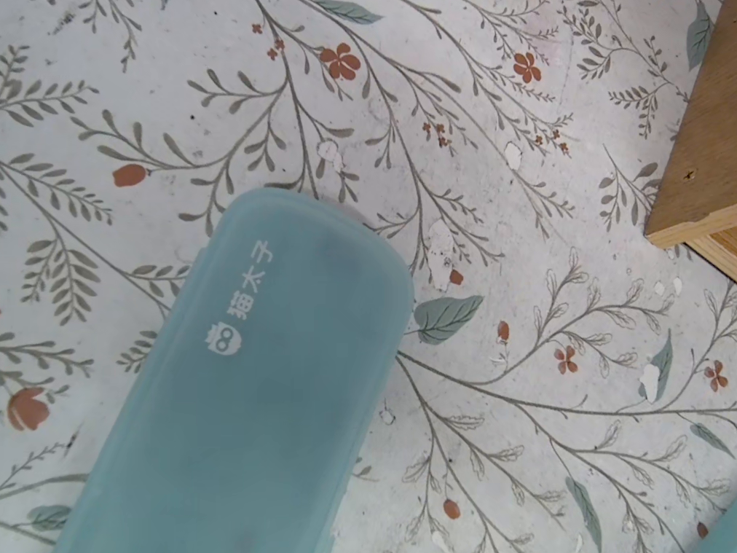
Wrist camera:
depth from camera for the spot at pixel (274, 299)
Measure in cm. Digits only.
16.0

Please report the distance between the lens and the spot at pixel (467, 495). Measure in cm. Digits only.
18.3

How far back from the lens is the spot at pixel (687, 460) (cm)? Digits only.
21.4

Need depth of the spot at pixel (680, 157) from the camera. Measure in cm. Digits only.
23.6

Who's closer to the camera, the spot at pixel (665, 198) or the spot at pixel (564, 456)?
spot at pixel (564, 456)

